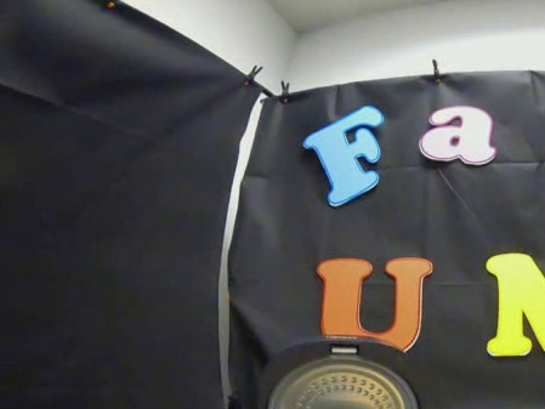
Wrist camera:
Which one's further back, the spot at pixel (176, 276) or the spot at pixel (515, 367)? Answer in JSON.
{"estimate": "spot at pixel (176, 276)"}

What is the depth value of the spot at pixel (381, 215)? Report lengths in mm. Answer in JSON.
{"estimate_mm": 1028}

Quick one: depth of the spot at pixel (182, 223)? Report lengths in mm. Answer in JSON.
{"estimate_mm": 1090}

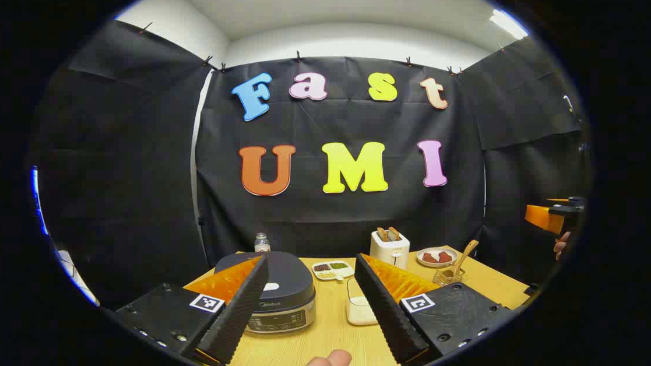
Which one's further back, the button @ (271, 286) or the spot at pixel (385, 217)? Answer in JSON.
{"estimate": "spot at pixel (385, 217)"}

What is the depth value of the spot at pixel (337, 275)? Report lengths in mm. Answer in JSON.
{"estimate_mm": 590}

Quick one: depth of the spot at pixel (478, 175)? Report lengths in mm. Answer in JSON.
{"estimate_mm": 777}

